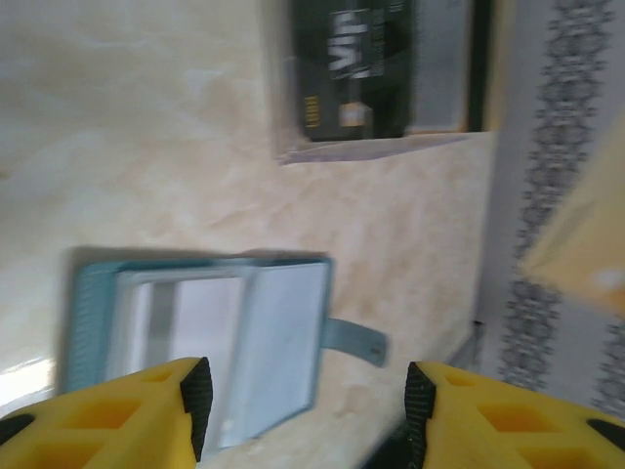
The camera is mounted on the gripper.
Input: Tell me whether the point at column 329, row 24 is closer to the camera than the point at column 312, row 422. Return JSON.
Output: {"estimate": true}
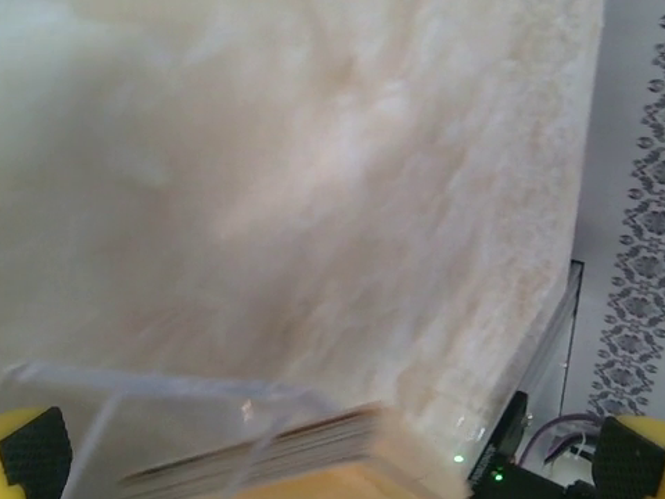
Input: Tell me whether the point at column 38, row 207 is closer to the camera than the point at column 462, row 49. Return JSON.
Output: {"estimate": true}
